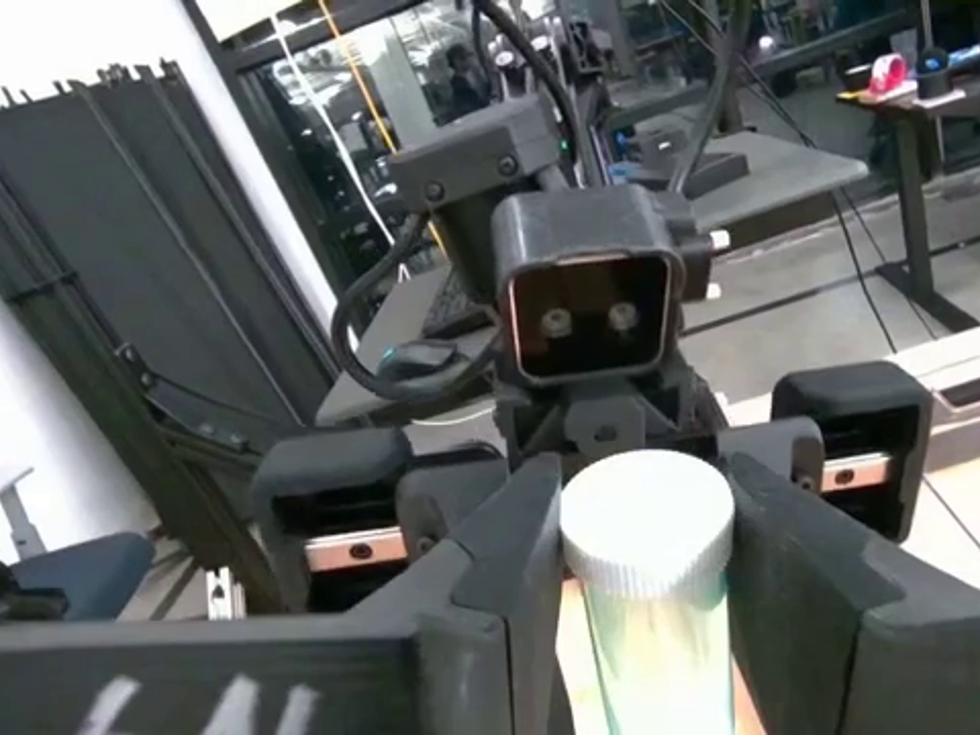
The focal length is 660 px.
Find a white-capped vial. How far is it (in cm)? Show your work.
Pixel: (646, 501)
Edge pixels: (584, 593), (725, 593)
Size in pixels = 725 − 584 = 141 px
Physical size ≈ 2.0 cm
Depth = focal length × physical size ÷ size in pixels = 660 × 2.0 ÷ 141 = 9.4 cm
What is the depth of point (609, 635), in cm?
9.3
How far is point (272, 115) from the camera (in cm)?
333.8
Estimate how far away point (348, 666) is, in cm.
3.5
